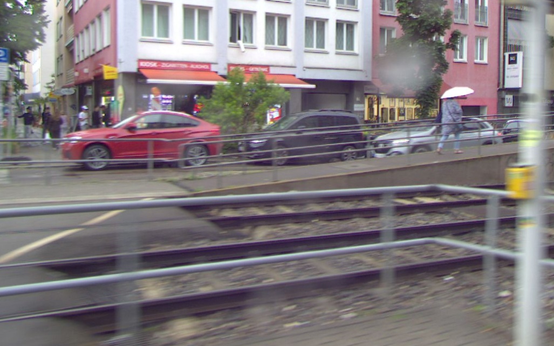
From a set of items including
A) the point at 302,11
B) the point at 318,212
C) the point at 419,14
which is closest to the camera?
the point at 318,212

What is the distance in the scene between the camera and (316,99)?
2749 centimetres

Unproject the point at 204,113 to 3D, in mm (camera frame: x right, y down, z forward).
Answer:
(-2656, -2119, 19523)

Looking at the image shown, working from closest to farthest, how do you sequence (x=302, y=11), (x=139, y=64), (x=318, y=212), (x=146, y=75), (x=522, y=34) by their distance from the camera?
(x=522, y=34)
(x=318, y=212)
(x=146, y=75)
(x=139, y=64)
(x=302, y=11)

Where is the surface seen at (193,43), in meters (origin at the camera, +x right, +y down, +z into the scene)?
(-3.45, -5.13, 21.75)

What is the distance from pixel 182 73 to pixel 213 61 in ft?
6.90

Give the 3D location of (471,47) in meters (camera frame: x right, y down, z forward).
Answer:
(11.16, -6.86, 29.48)

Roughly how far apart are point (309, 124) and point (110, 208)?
247 inches

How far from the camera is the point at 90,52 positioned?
26342mm

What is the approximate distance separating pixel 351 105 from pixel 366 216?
17821mm

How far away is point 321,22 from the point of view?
2488cm

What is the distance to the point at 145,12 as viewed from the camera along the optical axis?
69.8ft

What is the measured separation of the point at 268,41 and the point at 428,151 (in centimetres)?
1125

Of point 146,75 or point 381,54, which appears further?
point 381,54

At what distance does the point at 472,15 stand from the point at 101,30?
1998 cm

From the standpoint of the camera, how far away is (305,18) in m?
24.6

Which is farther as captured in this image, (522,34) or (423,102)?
(423,102)

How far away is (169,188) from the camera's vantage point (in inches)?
397

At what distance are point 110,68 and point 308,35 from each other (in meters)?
9.21

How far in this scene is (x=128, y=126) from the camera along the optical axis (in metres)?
15.1

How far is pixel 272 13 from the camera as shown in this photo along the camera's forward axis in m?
23.3

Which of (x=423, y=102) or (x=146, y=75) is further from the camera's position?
(x=423, y=102)

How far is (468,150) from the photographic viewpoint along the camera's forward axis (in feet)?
46.1
